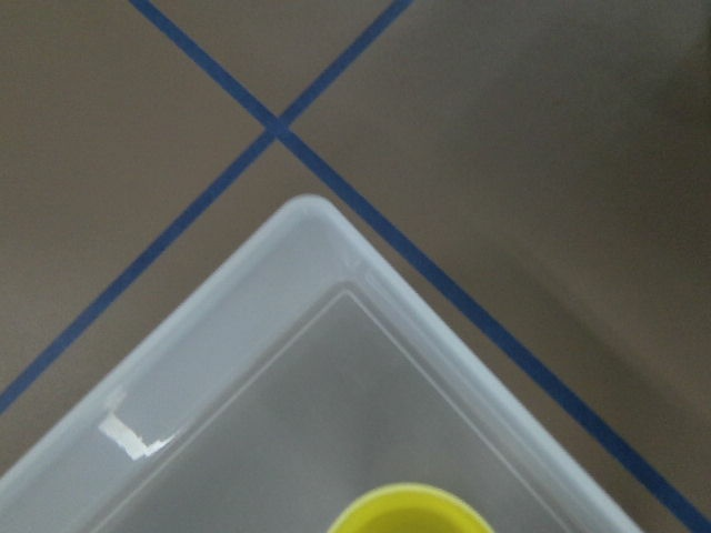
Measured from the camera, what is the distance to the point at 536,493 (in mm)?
262

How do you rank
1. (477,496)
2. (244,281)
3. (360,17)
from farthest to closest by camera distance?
(360,17), (477,496), (244,281)

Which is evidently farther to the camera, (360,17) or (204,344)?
(360,17)

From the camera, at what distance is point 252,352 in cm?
29.4

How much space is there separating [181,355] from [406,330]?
11.9cm

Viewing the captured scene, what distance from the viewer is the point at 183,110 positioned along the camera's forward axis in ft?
1.128

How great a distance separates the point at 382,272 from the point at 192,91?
0.224 metres

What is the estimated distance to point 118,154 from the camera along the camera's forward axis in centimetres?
34.3

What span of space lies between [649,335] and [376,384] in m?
0.148

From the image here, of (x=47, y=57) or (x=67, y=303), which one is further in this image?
(x=47, y=57)

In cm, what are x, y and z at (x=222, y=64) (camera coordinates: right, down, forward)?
(-9.0, -13.8, 34.8)

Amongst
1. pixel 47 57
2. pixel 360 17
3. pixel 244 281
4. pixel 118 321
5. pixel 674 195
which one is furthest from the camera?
pixel 47 57

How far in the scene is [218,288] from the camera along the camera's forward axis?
0.210 meters

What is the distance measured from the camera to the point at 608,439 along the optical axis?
265mm

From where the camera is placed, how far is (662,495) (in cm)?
25.6

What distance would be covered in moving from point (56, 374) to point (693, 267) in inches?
14.69

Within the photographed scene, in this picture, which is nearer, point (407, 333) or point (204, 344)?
point (204, 344)

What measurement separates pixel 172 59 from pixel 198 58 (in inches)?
0.73

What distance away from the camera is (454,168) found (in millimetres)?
310

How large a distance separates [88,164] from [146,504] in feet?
0.715

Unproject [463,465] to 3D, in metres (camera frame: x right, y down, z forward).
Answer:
(0.056, 0.103, 0.270)

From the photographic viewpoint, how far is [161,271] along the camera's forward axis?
1.050 feet

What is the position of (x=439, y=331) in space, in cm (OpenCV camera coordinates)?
(3.1, 2.3, 19.3)
